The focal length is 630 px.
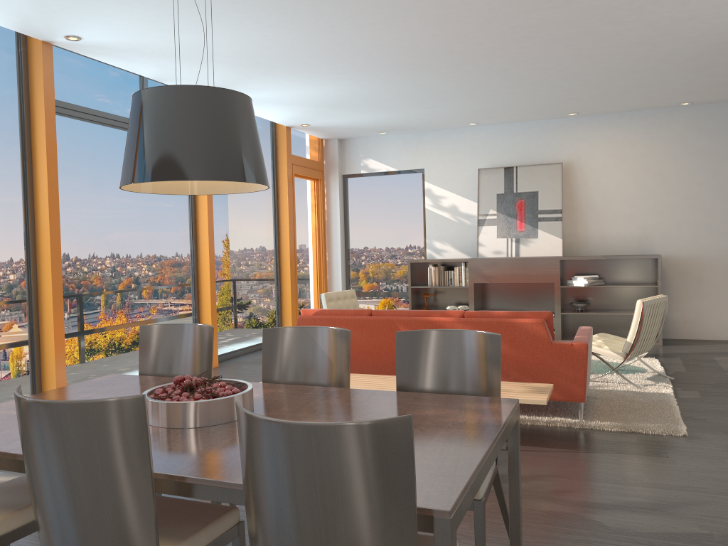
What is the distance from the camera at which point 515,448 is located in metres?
2.57

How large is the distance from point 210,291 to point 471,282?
3.69 meters

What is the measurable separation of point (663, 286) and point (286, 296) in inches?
207

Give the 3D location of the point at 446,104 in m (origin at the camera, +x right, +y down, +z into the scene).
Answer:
(1.05, -2.06, 7.97)

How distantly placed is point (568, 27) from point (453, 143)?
4.42m

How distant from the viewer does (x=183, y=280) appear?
23.6ft

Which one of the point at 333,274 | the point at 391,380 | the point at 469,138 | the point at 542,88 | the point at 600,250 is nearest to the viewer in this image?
the point at 391,380

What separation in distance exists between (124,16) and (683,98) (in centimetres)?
671

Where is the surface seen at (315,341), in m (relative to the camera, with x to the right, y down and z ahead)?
(-0.24, 0.37, 3.15)

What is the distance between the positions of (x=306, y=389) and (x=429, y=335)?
2.02 ft

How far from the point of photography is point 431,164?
9800 millimetres

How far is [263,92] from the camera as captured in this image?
7147 millimetres

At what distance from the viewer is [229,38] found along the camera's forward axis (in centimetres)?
529

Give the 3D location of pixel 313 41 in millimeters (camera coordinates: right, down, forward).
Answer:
(-438, -1949, 5438)

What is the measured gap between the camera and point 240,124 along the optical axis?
2.33m

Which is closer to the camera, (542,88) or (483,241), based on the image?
(542,88)

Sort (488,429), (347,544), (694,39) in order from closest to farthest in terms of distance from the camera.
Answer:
(347,544), (488,429), (694,39)

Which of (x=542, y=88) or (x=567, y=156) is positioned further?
(x=567, y=156)

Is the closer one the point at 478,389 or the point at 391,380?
the point at 478,389

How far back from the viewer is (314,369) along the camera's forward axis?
10.3 ft

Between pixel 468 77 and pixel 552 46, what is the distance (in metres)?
1.16

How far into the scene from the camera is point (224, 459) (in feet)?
6.37

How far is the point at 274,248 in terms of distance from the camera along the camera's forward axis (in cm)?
912
